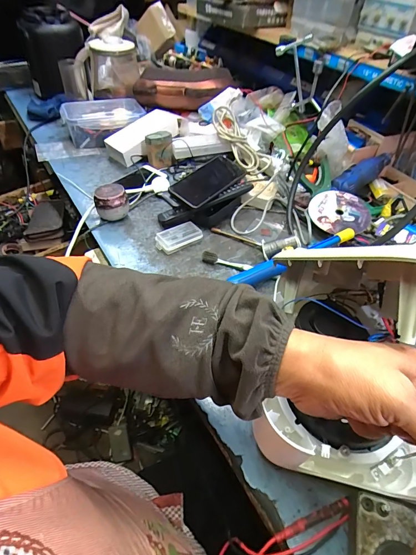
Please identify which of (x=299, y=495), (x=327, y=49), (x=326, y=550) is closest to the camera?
(x=326, y=550)

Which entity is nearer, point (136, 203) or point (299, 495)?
point (299, 495)

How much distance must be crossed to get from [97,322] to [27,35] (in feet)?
2.788

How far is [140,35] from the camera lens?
0.982 metres

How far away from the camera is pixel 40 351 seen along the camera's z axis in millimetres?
257

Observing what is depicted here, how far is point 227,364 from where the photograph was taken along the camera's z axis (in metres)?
0.254

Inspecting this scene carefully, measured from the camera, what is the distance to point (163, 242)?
0.603 meters

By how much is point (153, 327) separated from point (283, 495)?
241 mm

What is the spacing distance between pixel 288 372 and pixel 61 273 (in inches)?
7.87

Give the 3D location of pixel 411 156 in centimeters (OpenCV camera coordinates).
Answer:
(46.4, -27.5, 74.8)

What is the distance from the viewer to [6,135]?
1195 mm

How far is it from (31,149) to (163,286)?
90.8cm

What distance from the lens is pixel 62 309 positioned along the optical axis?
0.911ft

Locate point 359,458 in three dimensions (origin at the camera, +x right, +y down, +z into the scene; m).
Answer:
(0.153, 0.183, 0.331)

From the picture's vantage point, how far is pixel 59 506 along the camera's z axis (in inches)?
9.57

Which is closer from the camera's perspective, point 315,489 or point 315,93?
point 315,489

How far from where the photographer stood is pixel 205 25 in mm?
1000

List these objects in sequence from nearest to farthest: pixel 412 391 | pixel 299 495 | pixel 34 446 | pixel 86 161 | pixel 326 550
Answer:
pixel 412 391 < pixel 34 446 < pixel 326 550 < pixel 299 495 < pixel 86 161

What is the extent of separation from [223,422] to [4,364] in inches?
9.96

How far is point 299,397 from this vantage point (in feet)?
0.858

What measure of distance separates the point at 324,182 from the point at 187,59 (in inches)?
26.79

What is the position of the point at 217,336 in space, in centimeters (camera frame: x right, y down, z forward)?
(0.7, 4.5, 25.3)

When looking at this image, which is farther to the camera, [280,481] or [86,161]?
[86,161]
